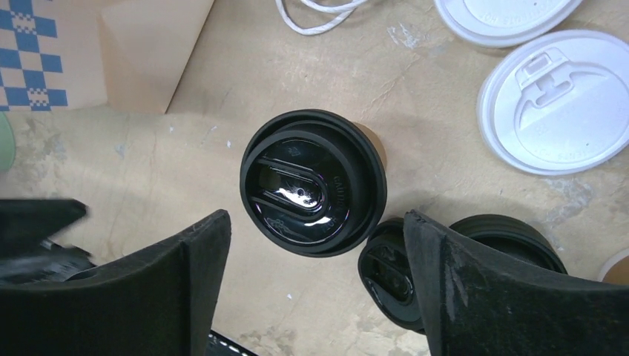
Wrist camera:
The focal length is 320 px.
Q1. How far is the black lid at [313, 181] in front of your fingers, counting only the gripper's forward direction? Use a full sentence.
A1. For the fingertips to be even with the black lid at [313, 181], the arm must advance 2.8 centimetres.

